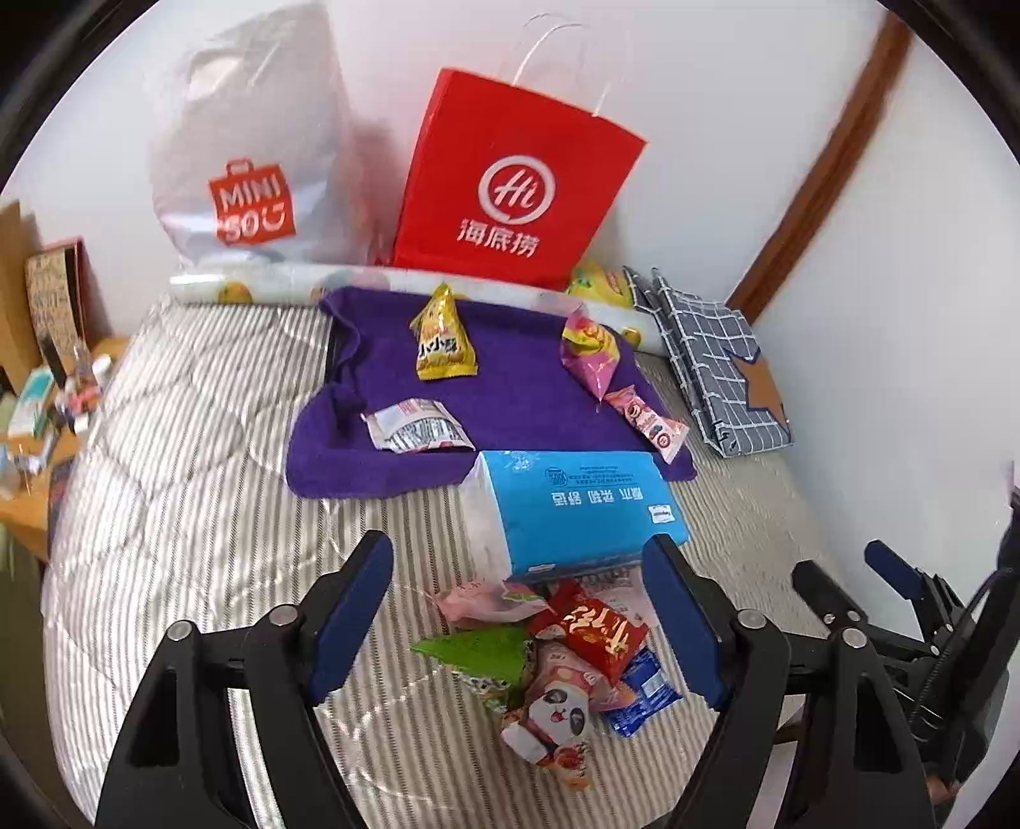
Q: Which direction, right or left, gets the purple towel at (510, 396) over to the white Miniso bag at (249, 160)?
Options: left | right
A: left
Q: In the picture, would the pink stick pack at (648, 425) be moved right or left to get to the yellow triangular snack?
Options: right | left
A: left
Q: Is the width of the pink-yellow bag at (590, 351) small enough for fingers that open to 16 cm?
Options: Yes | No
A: Yes
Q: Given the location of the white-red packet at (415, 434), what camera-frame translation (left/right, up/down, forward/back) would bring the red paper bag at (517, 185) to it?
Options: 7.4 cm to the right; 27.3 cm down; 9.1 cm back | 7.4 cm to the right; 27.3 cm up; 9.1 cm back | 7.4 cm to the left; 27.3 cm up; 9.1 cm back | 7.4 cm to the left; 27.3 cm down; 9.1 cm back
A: 7.4 cm to the left; 27.3 cm down; 9.1 cm back
